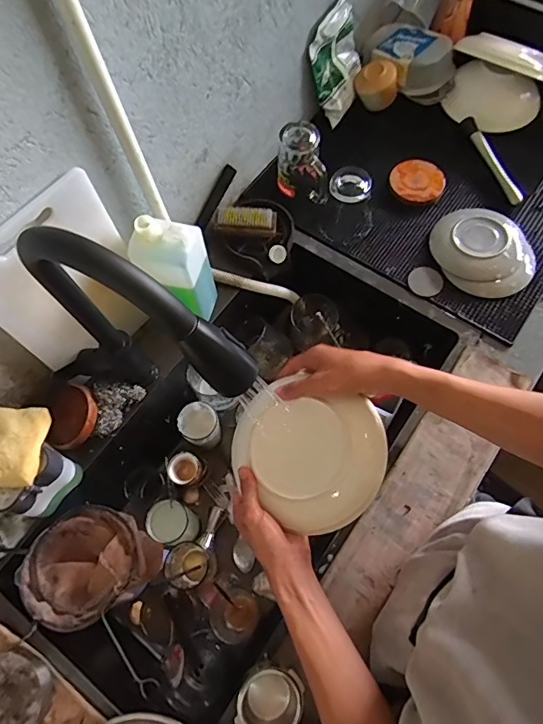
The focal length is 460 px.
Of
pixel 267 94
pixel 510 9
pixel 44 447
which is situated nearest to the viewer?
pixel 44 447

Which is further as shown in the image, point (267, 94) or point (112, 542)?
point (267, 94)

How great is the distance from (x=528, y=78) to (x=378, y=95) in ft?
0.915

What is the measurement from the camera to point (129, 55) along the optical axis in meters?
0.527

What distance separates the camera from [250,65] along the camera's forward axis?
2.358 ft

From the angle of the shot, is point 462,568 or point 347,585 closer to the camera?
point 462,568

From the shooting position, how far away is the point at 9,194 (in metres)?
0.496

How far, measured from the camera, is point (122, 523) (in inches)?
25.34

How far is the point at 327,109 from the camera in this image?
0.929 m

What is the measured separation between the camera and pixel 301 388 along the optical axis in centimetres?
57.7

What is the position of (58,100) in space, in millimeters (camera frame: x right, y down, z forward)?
(-224, -276, 486)

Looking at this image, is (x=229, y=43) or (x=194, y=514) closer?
(x=229, y=43)

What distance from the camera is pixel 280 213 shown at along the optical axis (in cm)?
83.6

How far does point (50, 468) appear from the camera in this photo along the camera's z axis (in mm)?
603

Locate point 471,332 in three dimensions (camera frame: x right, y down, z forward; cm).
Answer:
(32.8, -4.9, 75.7)

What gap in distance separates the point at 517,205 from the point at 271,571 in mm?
760

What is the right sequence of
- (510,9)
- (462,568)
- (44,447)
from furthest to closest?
(510,9) → (44,447) → (462,568)

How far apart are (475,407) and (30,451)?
53.7cm

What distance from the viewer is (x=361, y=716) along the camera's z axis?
18.03 inches

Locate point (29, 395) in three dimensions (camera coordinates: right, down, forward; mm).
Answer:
(-367, 51, 700)

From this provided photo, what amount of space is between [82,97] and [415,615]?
0.672 meters

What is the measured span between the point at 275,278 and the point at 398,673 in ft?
1.964

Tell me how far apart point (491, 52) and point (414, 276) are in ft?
1.554
